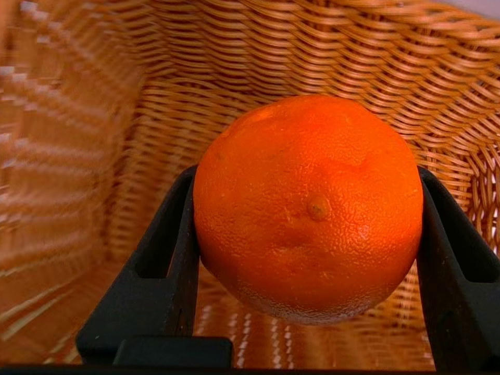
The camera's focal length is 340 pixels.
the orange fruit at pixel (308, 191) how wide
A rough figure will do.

Just about 6 cm.

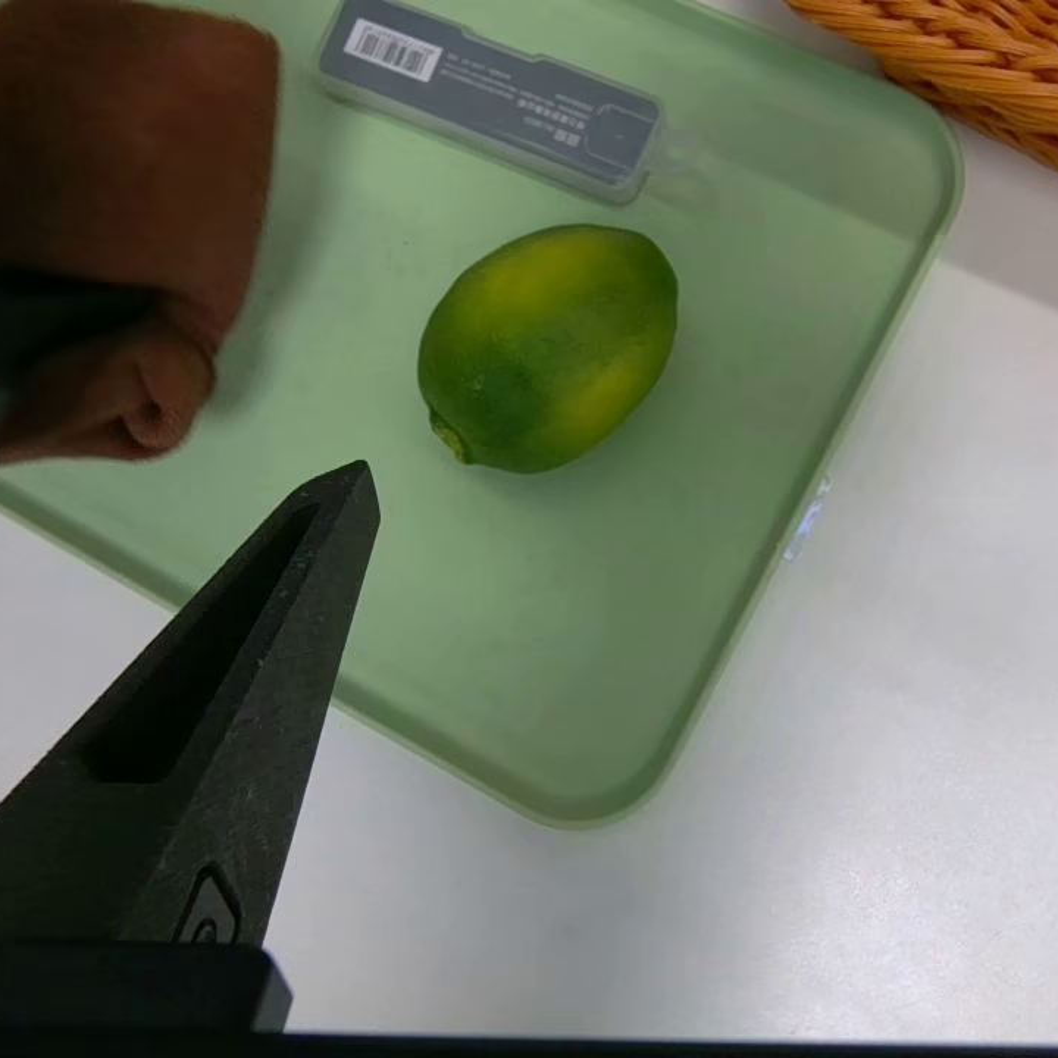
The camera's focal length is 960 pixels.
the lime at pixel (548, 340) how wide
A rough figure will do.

Just about 9 cm.

